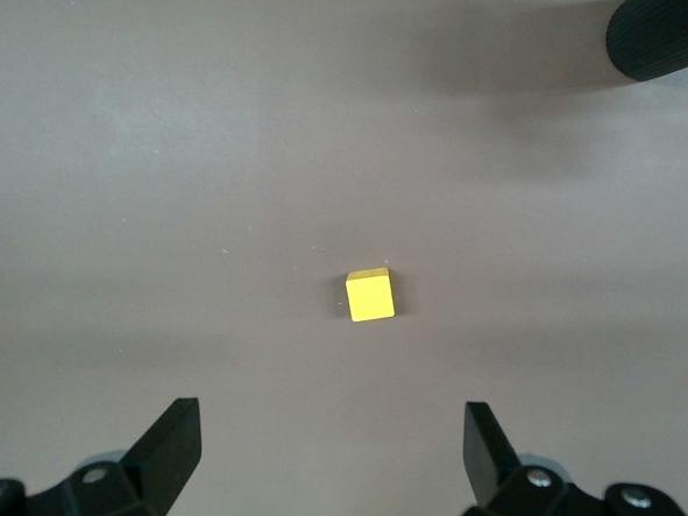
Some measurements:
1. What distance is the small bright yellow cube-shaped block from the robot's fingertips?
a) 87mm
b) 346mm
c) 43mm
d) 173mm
b) 346mm
